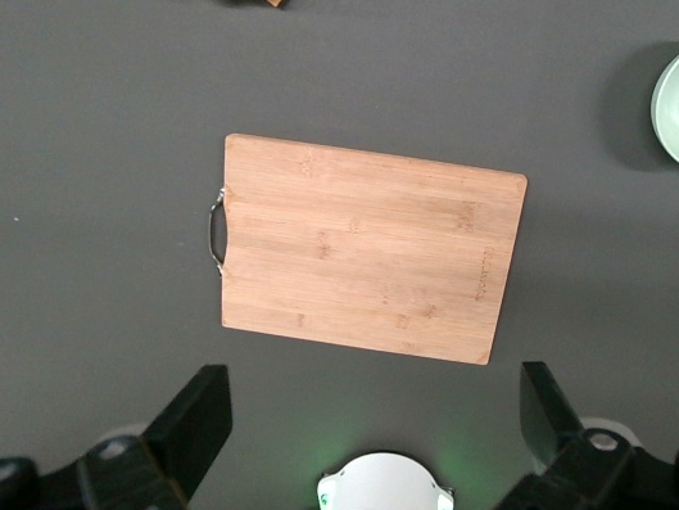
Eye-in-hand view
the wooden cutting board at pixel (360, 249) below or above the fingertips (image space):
Above
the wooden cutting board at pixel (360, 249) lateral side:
Left
